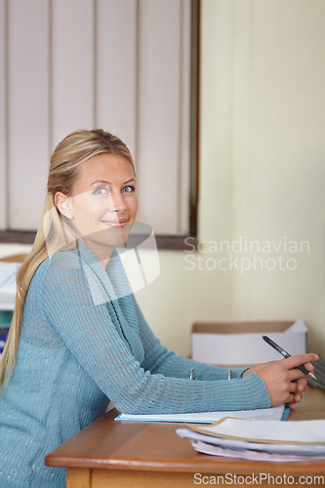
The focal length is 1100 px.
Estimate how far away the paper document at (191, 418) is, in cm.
207.2
